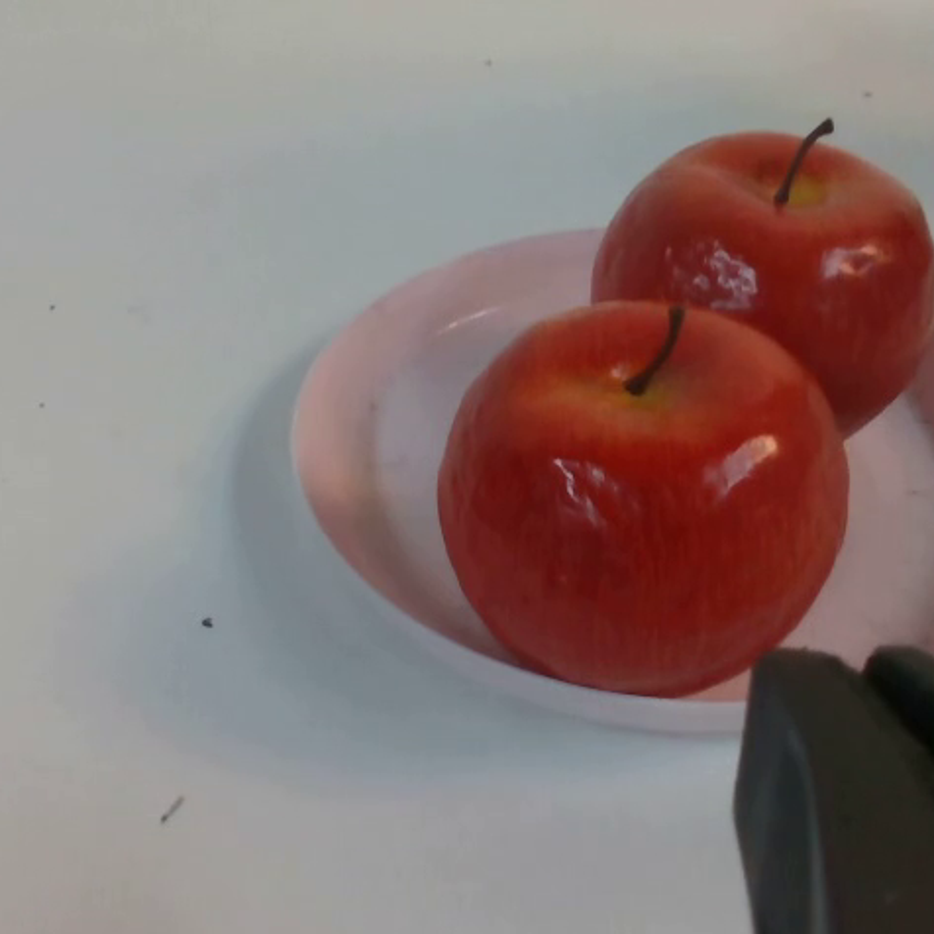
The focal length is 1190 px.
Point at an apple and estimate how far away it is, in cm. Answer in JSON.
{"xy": [644, 469], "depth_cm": 21.3}
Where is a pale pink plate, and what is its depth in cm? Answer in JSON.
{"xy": [929, 570], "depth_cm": 28.7}
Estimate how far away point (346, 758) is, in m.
0.26
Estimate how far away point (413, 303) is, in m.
0.36
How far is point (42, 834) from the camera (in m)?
0.24
